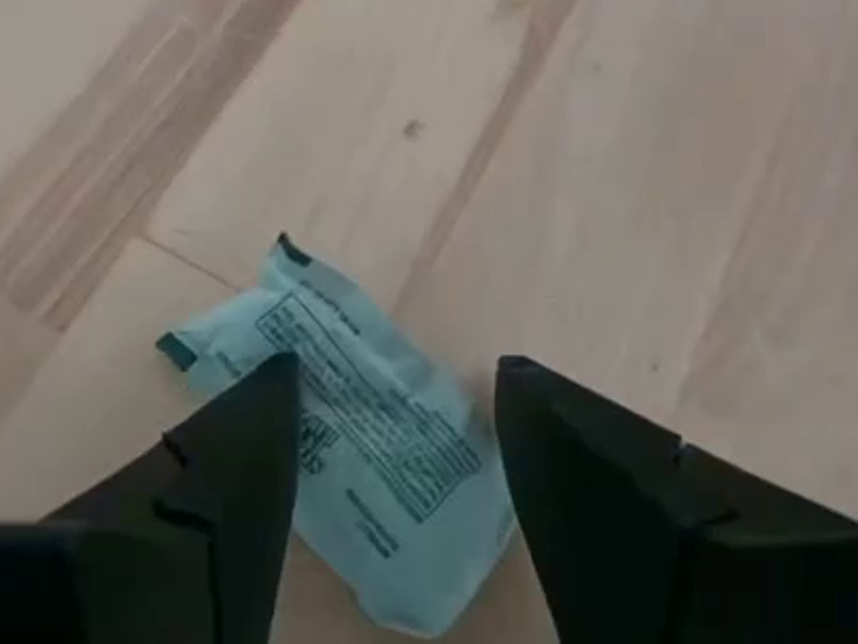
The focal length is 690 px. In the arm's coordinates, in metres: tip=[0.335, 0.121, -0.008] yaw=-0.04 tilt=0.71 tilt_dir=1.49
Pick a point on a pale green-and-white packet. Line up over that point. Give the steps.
Pale green-and-white packet: at (357, 436)
Spot straight below the gripper: (394, 380)
Gap right in the image: about -0.007 m
Gap up in the image: about -0.008 m
Image right, in the arm's axes = (cos(yaw), sin(yaw)) = (cos(-0.04), sin(-0.04)) = (0.999, -0.040)
Image up, in the arm's axes = (-sin(yaw), cos(yaw)) = (0.040, 0.999)
Move = gap right * image right + gap up * image up = -0.007 * (0.999, -0.040) + (-0.008) * (0.040, 0.999) = (-0.007, -0.008) m
Goal = tip + move = (0.335, 0.121) + (-0.007, -0.008) = (0.328, 0.113) m
Distance to move = sqrt((-0.007)^2 + (-0.008)^2) = 0.011 m
Lined up to begin with (within 0.02 m)? 0.011 < 0.02, so yes
